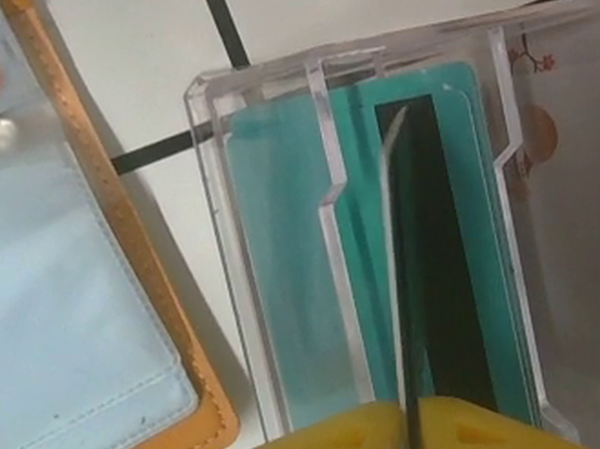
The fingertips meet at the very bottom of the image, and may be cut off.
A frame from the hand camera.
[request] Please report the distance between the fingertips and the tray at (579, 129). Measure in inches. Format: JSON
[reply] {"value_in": 2.9}
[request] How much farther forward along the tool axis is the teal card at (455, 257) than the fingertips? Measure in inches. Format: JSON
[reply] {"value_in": 1.8}
